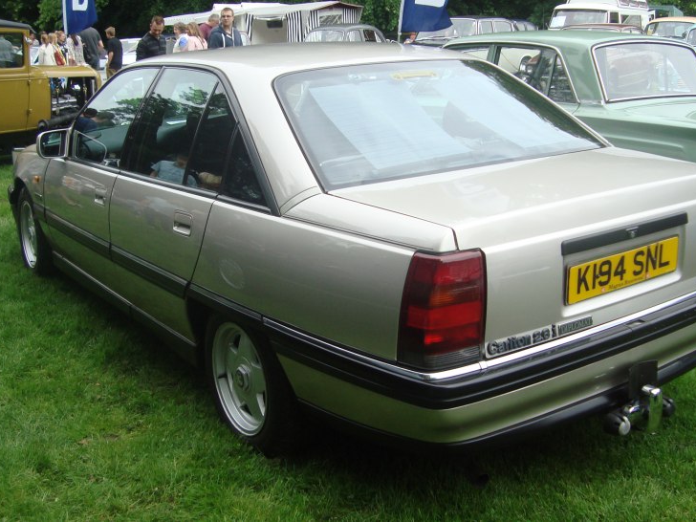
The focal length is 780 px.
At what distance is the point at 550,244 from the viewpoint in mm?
2369

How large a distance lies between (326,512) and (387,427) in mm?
490

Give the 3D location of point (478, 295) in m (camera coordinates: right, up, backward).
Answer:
(0.38, -0.10, -2.27)

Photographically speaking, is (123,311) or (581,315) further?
(123,311)

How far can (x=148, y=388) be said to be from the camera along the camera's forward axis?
378cm

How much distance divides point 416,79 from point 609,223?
1195mm

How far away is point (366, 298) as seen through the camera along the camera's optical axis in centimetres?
237

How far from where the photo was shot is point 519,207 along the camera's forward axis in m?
2.42

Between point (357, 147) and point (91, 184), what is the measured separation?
178cm

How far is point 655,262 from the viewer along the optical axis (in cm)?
268

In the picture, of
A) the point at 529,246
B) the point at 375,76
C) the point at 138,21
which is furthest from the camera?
the point at 138,21

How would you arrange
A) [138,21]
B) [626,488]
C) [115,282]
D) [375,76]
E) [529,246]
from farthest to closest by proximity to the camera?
[138,21], [115,282], [375,76], [626,488], [529,246]

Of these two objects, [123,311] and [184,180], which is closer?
[184,180]

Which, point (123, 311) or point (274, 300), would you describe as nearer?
point (274, 300)

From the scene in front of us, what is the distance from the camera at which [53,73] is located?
10.6 metres

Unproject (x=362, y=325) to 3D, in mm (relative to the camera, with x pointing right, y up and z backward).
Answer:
(45, -197, -2396)

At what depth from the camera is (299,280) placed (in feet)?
8.43

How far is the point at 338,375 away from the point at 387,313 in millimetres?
313

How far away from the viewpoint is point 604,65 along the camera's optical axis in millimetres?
5824

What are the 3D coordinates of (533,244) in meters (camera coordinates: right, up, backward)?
(0.56, 0.05, -2.34)

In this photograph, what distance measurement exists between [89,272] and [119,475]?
5.32ft

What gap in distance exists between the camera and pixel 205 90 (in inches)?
133

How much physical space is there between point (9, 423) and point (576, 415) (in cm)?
241
